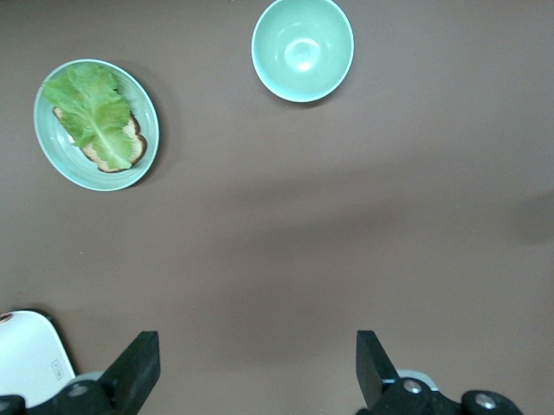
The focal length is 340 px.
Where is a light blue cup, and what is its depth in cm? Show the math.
Pixel: (303, 39)
Edge pixels: (252, 51), (353, 51)
Apparent size = 353 - 252 = 101 px
Real size ~ 13.6 cm
Depth = focal length * real size / apparent size = 340 * 13.6 / 101 = 45.8 cm
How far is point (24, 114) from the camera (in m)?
0.545
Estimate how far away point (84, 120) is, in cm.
50.8
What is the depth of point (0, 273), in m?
0.625
